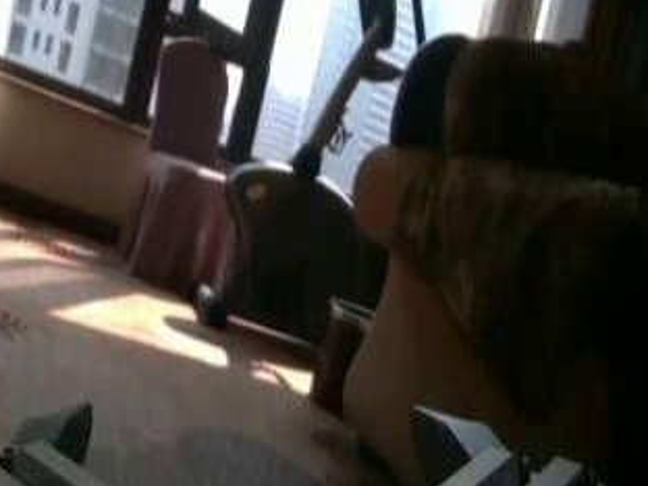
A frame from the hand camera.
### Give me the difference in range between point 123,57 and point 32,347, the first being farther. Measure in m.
1.79 m

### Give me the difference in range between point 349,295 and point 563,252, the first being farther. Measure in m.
1.73 m

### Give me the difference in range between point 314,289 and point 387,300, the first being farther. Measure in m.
0.94 m

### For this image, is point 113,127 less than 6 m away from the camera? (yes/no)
yes

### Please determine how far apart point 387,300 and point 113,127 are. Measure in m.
1.92 m

